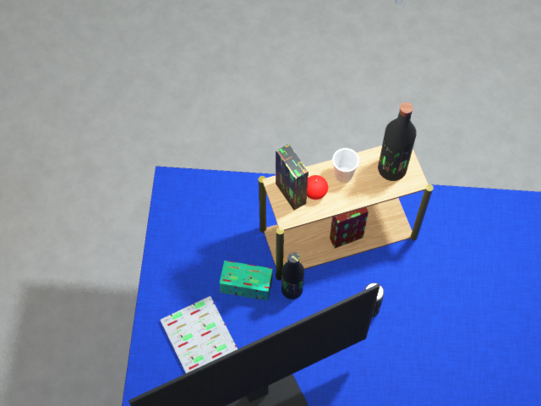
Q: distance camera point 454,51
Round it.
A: 4.2 m
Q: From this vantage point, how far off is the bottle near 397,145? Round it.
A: 2.4 m
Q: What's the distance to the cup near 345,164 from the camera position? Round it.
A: 2.6 m
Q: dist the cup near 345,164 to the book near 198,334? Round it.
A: 0.6 m
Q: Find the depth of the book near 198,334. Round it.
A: 2.7 m
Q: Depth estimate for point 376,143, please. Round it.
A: 4.0 m
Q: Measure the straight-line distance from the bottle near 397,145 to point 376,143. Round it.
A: 1.6 m
